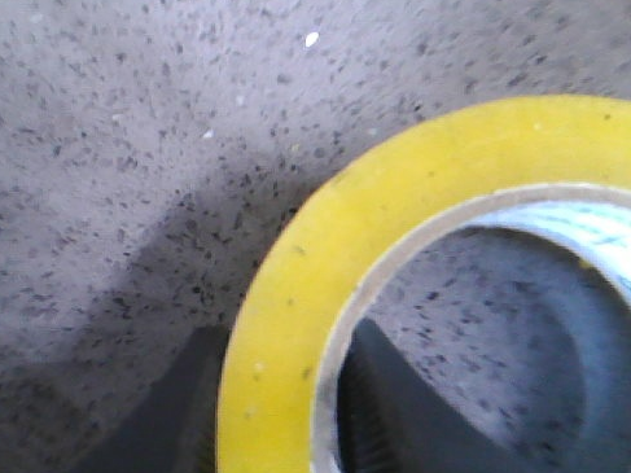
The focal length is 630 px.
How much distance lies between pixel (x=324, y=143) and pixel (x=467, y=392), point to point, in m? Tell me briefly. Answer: Roughly 0.073 m.
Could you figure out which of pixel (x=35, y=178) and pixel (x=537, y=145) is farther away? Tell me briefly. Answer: Pixel (x=35, y=178) is the more distant one.
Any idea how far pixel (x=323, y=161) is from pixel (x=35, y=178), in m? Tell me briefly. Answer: It's about 0.081 m.
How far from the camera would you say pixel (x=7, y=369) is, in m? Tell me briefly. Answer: Somewhere near 0.172 m.
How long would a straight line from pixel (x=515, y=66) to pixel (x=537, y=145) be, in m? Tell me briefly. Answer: Straight line: 0.075 m.
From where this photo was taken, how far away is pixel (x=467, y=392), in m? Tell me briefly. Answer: The depth is 0.161 m.
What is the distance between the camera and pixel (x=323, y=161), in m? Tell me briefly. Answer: Maybe 0.169 m.
